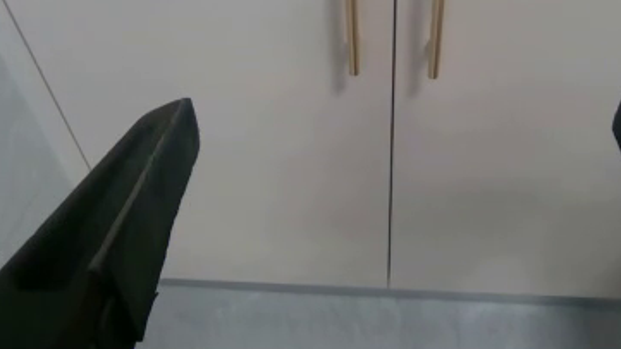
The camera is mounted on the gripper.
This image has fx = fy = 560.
[request] How far away from the viewer does the spot at (534,43) sit?
[reply] ~55.2 cm
[request] Tell me whether the spot at (553,48) is closer to the camera than the spot at (482,339). True or false?
[reply] True
[request] When you look at this photo, can you tell me which of the two, the spot at (454,251) or the spot at (528,148), is positioned farther away from the camera that took it?
[reply] The spot at (454,251)
[request] What's the depth of the cabinet doors at pixel (394,83) in this frame?
[reply] ~61.9 cm
[request] Any idea how far the spot at (398,153) is from the cabinet doors at pixel (394,83)?
[reply] ~11.4 cm
[request] What's the depth of the spot at (523,210) in this frame?
[reply] ~75.4 cm
